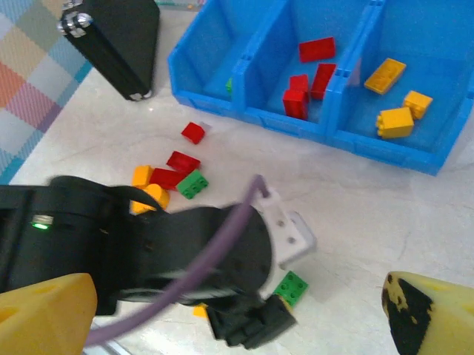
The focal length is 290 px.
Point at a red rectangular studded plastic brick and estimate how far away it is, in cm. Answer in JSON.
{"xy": [318, 49], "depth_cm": 53.6}
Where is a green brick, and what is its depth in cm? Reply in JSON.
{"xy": [195, 181], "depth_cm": 49.5}
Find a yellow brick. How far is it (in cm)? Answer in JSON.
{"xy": [389, 72], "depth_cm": 47.4}
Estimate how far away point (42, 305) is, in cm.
7.0
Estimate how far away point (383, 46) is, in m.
0.50
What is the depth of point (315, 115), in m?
0.50
